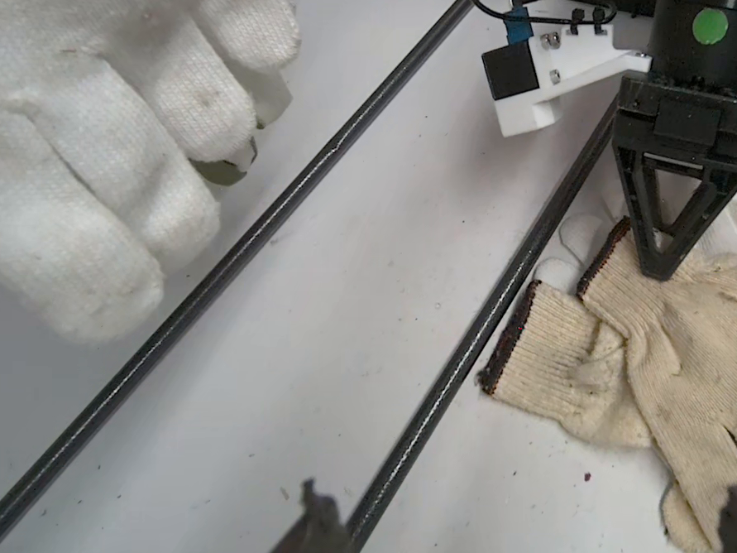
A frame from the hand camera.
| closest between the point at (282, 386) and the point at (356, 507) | the point at (356, 507) |
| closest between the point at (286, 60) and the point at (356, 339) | the point at (286, 60) |
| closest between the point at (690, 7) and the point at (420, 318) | the point at (690, 7) |
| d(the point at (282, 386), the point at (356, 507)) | 9 centimeters |
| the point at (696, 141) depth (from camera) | 21 centimeters |
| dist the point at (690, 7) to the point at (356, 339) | 26 centimeters |
